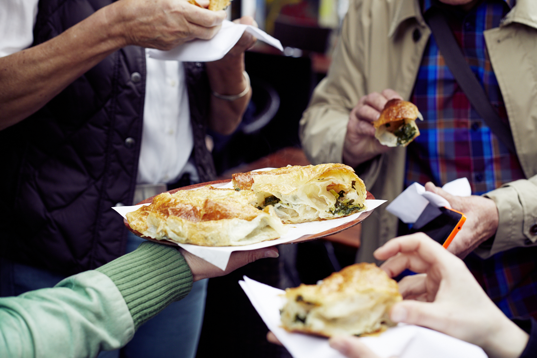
From where this photo was taken, how far away is the green sweater cuff (cm)? Use a full sentence. -> The camera sees the green sweater cuff at a depth of 52.3 centimeters.
I need to know which is nearer the camera, the white paper napkin near (380, 345) or the orange smartphone. Use a full sentence. -> The white paper napkin near (380, 345) and the orange smartphone differ in depth, and the closer of them is the white paper napkin.
I'm wondering whether the orange smartphone is less wide than 20 centimeters. Answer yes or no. -> yes
